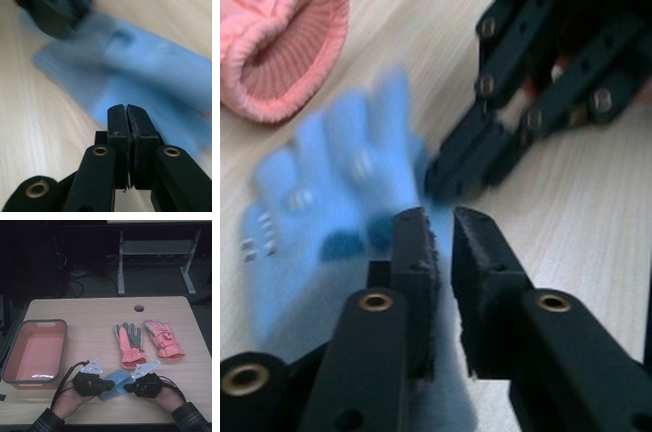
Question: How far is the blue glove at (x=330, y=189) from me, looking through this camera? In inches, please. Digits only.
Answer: 5.6

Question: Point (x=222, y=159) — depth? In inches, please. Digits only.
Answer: 6.5

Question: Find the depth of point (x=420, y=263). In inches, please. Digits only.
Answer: 3.3

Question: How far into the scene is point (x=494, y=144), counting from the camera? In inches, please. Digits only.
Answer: 6.0

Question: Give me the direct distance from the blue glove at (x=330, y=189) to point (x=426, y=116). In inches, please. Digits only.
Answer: 3.5

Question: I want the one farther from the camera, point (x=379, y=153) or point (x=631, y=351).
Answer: point (x=631, y=351)

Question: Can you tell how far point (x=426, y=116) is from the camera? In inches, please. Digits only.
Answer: 8.3

